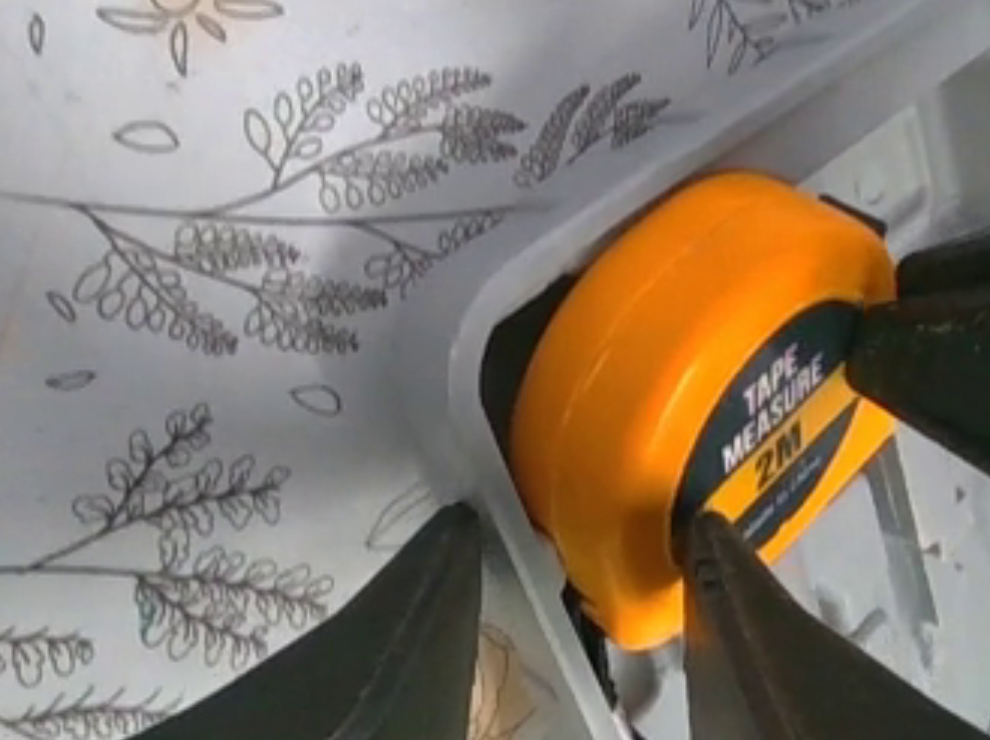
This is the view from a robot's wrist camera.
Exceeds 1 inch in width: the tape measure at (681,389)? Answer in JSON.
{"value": true}

